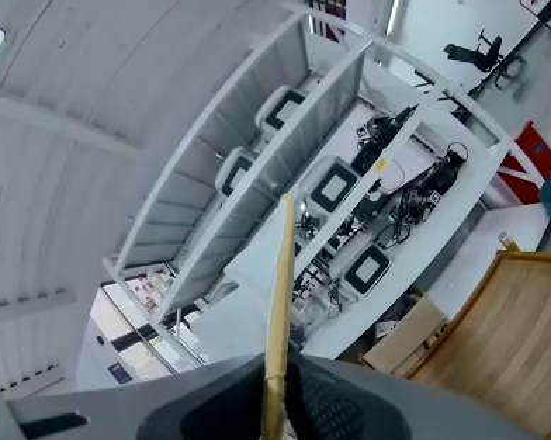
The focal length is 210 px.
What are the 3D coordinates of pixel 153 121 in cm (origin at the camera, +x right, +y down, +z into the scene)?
(-110.8, -93.3, 177.2)

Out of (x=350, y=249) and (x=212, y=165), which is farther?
(x=212, y=165)

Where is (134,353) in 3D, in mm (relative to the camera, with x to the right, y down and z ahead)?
(-3165, 2829, 3613)

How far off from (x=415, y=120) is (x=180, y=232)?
1.633 m

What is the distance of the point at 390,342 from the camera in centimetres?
78.4

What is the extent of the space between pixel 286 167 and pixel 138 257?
1142mm

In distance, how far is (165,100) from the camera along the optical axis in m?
1.751

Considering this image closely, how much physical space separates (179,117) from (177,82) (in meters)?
0.333

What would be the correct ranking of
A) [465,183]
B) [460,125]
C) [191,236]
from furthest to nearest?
[191,236] > [460,125] > [465,183]

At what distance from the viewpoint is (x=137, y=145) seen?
1.772 meters

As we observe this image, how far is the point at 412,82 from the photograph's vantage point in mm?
3292

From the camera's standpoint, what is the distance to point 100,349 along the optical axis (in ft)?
9.834

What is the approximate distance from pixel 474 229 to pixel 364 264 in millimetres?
989

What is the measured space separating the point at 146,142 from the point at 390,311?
2.337 metres

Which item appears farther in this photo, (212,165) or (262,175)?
(212,165)

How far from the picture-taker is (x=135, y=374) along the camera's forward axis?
304.1 centimetres

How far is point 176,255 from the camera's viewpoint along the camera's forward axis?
170.3 centimetres

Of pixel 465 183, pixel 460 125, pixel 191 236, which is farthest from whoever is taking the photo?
pixel 191 236

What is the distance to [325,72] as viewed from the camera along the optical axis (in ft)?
4.797

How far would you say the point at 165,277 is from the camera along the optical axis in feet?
3.806

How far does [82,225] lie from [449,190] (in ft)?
9.693

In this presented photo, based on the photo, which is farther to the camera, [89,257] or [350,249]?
[89,257]

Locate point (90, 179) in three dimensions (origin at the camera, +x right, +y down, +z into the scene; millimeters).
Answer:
(-1634, -416, 1567)
